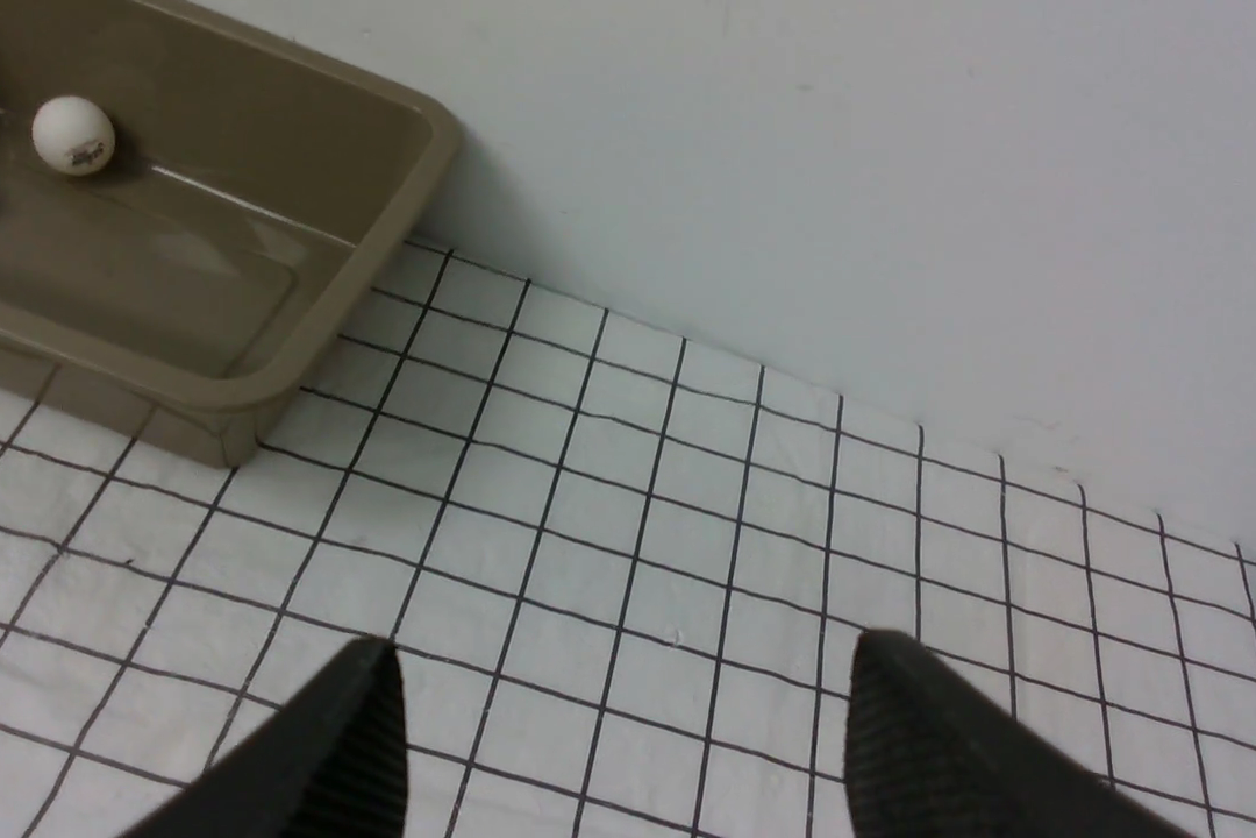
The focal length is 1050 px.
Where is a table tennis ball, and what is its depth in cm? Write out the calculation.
Position in the image: (73, 135)
Edge pixels: (73, 97), (73, 174)
Span in pixels = 174 - 97 = 77 px
Physical span: about 4.0 cm
Depth = focal length * physical span / span in pixels = 1050 * 4.0 / 77 = 54.5 cm
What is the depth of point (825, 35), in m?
0.471
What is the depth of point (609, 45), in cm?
50.2
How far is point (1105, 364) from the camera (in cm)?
55.4
